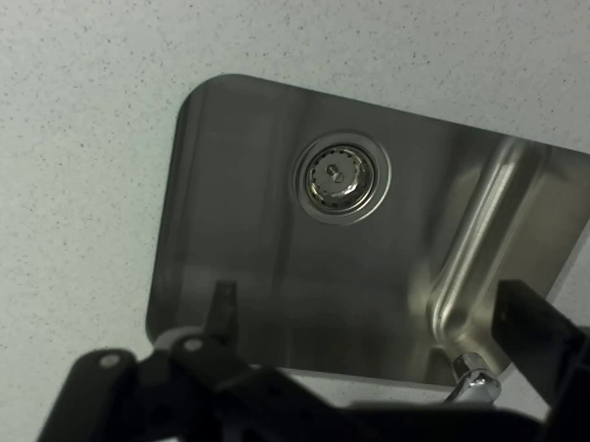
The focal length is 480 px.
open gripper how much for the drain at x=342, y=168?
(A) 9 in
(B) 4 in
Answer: (B) 4 in
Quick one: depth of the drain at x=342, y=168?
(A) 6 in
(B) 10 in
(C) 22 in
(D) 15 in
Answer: (C) 22 in
